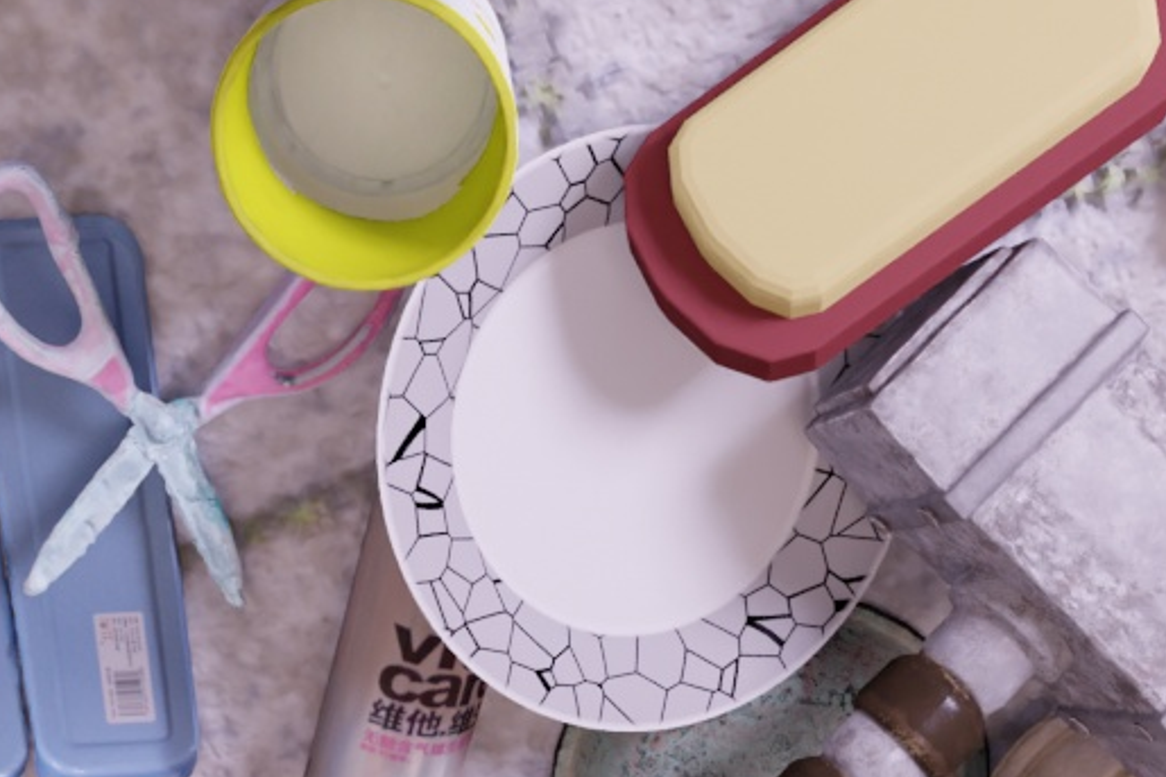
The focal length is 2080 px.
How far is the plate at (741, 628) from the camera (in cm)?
65.7
